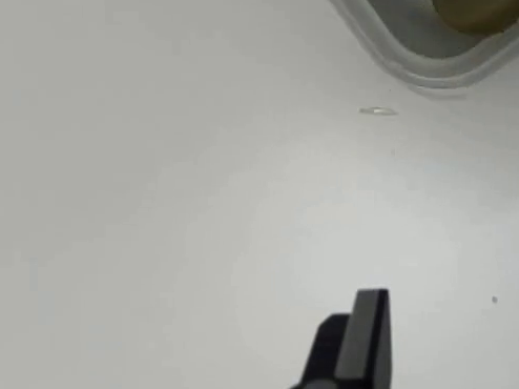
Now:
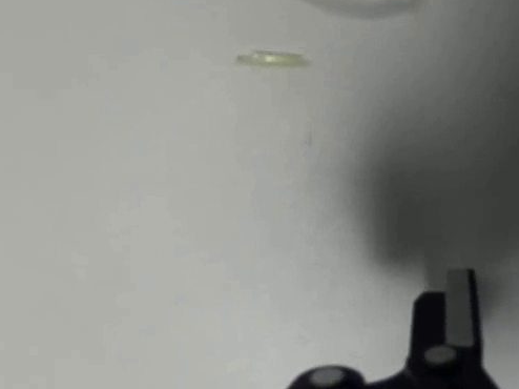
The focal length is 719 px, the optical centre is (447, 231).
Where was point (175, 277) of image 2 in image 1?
[316, 222]
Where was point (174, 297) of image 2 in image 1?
[315, 233]
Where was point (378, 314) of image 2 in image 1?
[423, 246]
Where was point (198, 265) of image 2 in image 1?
[329, 216]
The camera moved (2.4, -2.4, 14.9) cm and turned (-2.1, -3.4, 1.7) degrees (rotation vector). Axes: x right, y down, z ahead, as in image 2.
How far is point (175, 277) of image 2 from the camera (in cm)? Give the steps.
Match in image 1: (316, 222)
Lens distortion: small
Without the rotation = (316, 222) rotated by (2.1, 3.4, -1.7) degrees = (359, 199)
Shift in x = 359 - 175 = 184 px
Pixels from centre = 359 - 447 = -88 px
Depth = (focal length * move right - pixels from centre * move ahead) / shift = (719 * 2.4 - (-88) * 14.9) / 184 = (1725.6 - (-1311.2)) / 184 = 3036.8 / 184 = 16.5 cm
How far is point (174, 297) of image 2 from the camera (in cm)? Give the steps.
Match in image 1: (315, 233)
Lens distortion: small
Without the rotation = (315, 233) rotated by (2.1, 3.4, -1.7) degrees = (358, 210)
Shift in x = 358 - 174 = 184 px
Pixels from centre = 358 - 447 = -89 px
Depth = (focal length * move right - pixels from centre * move ahead) / shift = (719 * 2.4 - (-89) * 14.9) / 184 = (1725.6 - (-1326.1)) / 184 = 3051.7 / 184 = 16.6 cm
